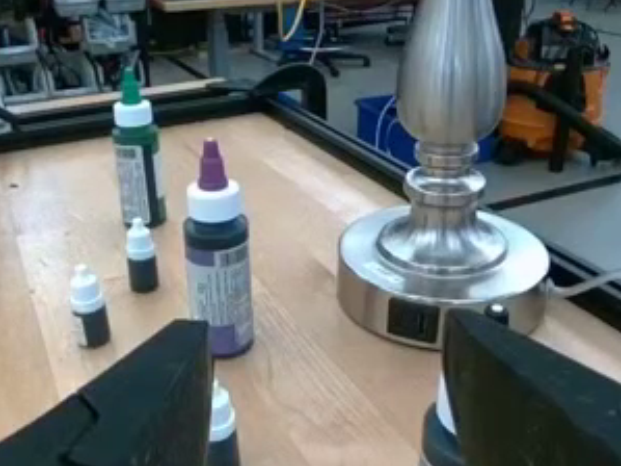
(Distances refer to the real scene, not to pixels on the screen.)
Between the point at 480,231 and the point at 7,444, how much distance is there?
0.365 metres

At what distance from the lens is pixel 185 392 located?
0.081 metres

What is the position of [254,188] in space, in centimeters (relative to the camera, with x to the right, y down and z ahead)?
(-5.0, -3.9, 58.8)

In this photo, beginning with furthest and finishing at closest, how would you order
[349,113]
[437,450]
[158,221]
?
[349,113]
[158,221]
[437,450]

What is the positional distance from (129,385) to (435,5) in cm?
30.8

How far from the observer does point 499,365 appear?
0.087 meters

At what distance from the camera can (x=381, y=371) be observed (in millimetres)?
357

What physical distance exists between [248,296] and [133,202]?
0.177 meters

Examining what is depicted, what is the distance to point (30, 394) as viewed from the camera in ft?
1.095

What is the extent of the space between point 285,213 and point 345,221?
0.162 ft

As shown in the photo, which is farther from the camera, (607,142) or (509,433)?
(607,142)

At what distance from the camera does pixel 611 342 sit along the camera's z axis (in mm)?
382

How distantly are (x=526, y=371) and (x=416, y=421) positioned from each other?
0.824 ft

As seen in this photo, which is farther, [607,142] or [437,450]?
[607,142]

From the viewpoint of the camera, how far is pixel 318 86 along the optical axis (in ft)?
2.674

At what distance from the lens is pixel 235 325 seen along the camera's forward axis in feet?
1.193

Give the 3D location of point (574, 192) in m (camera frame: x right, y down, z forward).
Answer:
(0.981, -0.153, 2.561)

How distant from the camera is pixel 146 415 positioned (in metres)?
0.068

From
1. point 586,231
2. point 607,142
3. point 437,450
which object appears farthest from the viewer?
point 607,142

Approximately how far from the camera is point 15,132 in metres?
0.679

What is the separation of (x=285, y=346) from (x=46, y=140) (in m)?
0.450

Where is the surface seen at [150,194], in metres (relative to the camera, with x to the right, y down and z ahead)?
(-0.122, -0.029, 0.502)
